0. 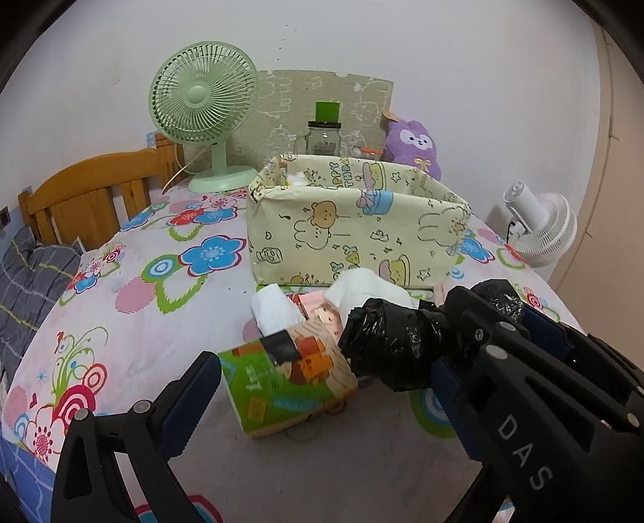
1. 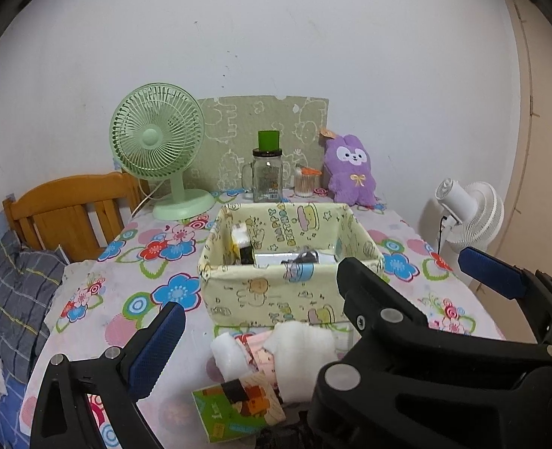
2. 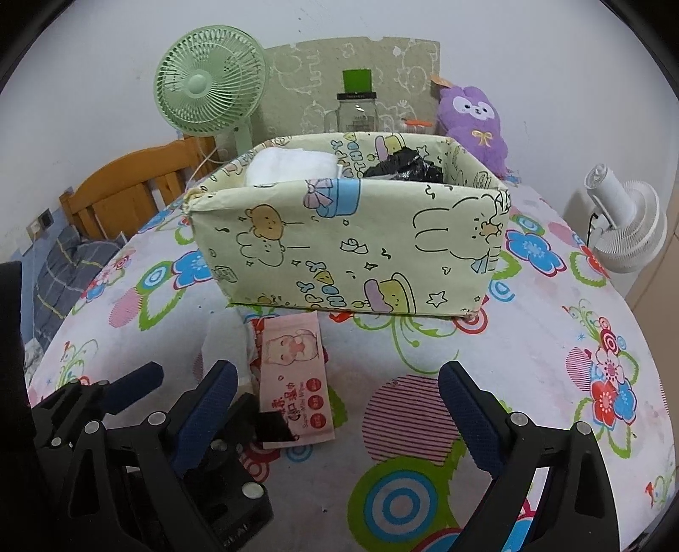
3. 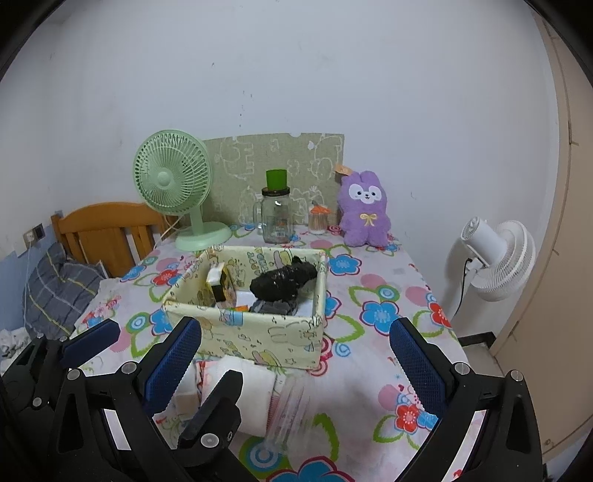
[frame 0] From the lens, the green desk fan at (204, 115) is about 14.2 inches away.
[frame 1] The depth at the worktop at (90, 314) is 9.9 inches.
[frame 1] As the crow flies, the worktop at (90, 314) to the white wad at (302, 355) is 12.6 inches.
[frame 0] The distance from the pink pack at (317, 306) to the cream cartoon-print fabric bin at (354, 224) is 2.9 inches.
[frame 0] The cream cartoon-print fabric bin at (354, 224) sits 7.9 inches from the camera.
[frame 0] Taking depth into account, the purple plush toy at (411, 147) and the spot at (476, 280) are 15.7 inches apart.
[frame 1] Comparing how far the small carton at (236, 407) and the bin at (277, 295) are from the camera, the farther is the bin.
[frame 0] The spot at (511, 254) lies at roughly 13.7 inches from the camera.
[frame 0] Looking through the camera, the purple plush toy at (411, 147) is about 21.1 inches away.
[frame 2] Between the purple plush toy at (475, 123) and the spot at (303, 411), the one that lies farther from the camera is the purple plush toy at (475, 123).
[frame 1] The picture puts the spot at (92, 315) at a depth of 9.8 inches.
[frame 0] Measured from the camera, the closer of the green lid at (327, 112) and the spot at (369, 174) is the spot at (369, 174).
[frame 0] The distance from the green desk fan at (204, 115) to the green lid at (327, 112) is 9.8 inches.
